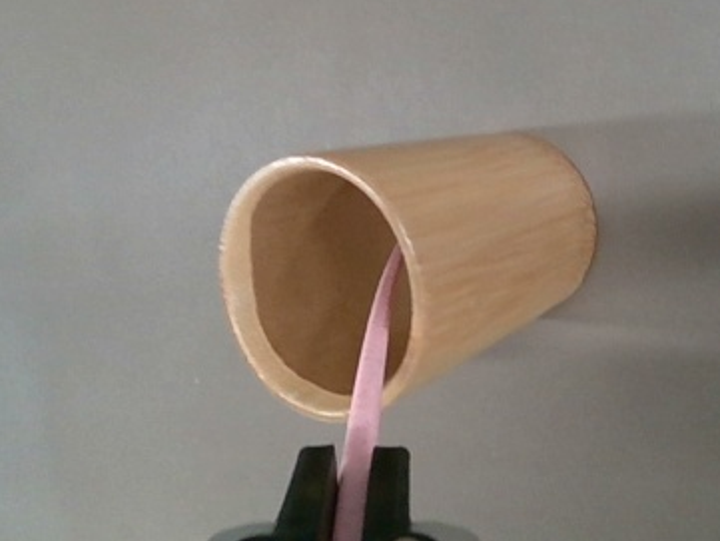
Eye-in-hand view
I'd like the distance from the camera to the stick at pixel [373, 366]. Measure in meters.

0.194 m

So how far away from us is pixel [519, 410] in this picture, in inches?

13.4 in

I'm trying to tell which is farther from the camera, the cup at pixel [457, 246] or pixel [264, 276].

pixel [264, 276]

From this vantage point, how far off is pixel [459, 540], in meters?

0.214 m

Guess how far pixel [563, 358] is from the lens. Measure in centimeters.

32.1 cm

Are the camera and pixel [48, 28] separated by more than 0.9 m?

no

